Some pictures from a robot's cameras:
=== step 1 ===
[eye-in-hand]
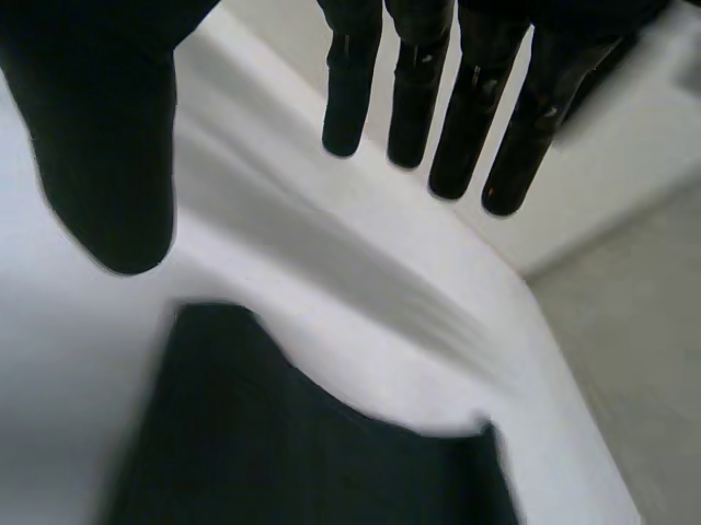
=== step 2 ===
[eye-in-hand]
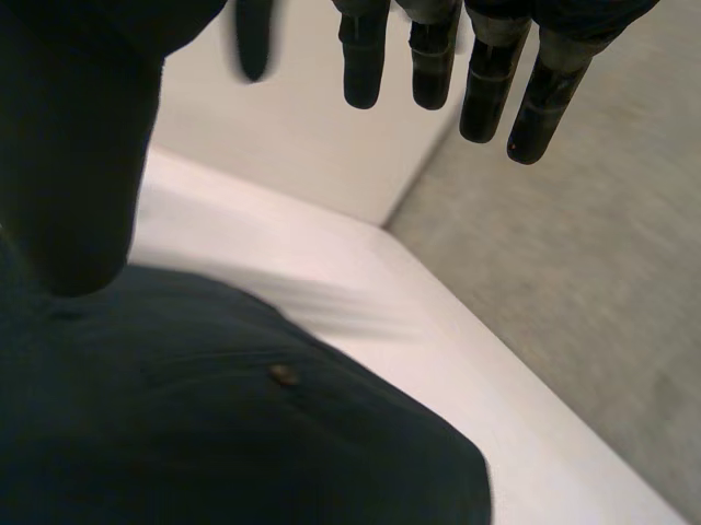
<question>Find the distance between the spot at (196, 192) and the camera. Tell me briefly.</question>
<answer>It's roughly 58.1 centimeters from the lens.</answer>
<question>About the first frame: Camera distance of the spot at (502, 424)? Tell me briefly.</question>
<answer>42.1 centimeters.</answer>
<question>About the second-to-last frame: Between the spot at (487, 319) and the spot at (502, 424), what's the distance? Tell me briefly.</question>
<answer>About 17.1 centimeters apart.</answer>
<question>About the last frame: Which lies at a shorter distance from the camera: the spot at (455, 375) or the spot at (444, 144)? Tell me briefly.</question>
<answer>The spot at (455, 375) is closest.</answer>
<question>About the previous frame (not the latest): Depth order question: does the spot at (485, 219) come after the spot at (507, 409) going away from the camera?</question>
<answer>yes</answer>
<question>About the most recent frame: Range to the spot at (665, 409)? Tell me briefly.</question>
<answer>Around 55.0 centimeters.</answer>
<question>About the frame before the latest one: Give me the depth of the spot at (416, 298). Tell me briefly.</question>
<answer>About 44.1 centimeters from the camera.</answer>
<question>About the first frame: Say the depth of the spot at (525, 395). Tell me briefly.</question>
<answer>Roughly 51.0 centimeters.</answer>
